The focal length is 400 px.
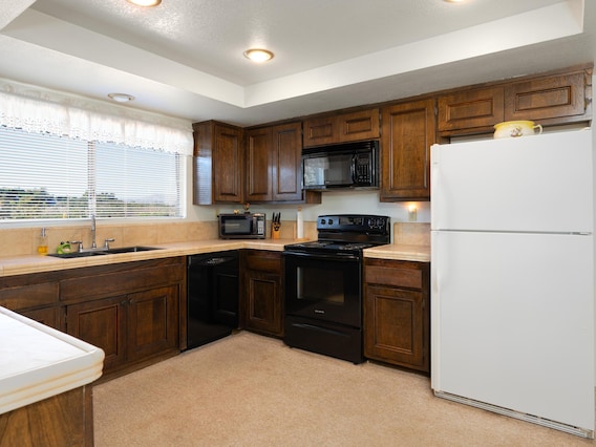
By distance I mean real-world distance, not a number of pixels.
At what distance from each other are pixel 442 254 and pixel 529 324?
1.96 ft

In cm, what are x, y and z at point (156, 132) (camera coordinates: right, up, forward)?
(-128, 82, 361)

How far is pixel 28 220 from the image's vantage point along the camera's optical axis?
112 inches

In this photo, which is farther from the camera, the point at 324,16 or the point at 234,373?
the point at 234,373

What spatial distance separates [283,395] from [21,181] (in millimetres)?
2372

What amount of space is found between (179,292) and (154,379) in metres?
0.68

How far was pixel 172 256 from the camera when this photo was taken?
3141mm

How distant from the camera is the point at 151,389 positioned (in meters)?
2.63

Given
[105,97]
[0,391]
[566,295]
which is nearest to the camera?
[0,391]

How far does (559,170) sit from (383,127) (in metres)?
1.41

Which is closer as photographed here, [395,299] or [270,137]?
[395,299]

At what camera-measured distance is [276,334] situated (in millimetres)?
3611

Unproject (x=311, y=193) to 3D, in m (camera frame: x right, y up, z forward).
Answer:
(0.13, 0.29, 3.86)

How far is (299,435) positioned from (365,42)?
239cm

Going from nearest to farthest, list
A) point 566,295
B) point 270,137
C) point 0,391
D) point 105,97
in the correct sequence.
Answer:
point 0,391
point 566,295
point 105,97
point 270,137

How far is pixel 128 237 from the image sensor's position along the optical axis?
3455mm

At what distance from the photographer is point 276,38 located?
2.52 meters

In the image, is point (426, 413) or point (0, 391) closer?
point (0, 391)

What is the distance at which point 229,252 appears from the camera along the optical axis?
3.67m

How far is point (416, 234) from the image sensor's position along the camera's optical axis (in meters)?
3.45

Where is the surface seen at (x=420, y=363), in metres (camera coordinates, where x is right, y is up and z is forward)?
(0.86, -0.99, 2.84)

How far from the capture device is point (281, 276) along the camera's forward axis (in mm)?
3555

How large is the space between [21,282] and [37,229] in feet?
2.36
